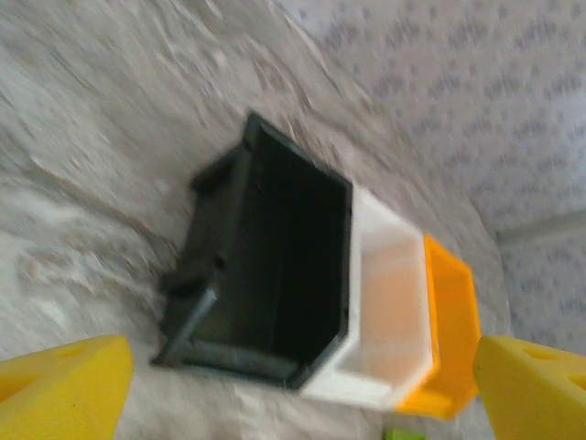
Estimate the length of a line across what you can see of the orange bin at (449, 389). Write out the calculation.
True span ≈ 18.3 cm
Edges: (434, 416), (460, 260)
Apparent span = √((460 - 434)² + (416 - 260)²) = 158 px
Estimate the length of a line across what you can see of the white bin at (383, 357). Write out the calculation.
True span ≈ 18.6 cm
Edges: (359, 405), (408, 222)
Apparent span = √((408 - 359)² + (405 - 222)²) = 189 px
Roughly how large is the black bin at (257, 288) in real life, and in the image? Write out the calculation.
True span ≈ 18.0 cm
Edges: (241, 376), (284, 135)
Apparent span = √((284 - 241)² + (376 - 135)²) = 245 px
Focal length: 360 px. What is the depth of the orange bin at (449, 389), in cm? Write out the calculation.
Depth = focal length · true span / apparent span = 360 · 18.3 / 158 = 41.7 cm
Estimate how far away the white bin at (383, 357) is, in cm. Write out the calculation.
Depth = focal length · true span / apparent span = 360 · 18.6 / 189 = 35.4 cm
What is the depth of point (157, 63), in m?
0.319
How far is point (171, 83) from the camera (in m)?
0.322
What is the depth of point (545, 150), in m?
0.652
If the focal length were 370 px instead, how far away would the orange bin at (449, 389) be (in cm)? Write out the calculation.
Depth = focal length · true span / apparent span = 370 · 18.3 / 158 = 42.9 cm
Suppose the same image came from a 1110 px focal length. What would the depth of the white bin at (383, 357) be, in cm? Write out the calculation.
Depth = focal length · true span / apparent span = 1110 · 18.6 / 189 = 109.2 cm
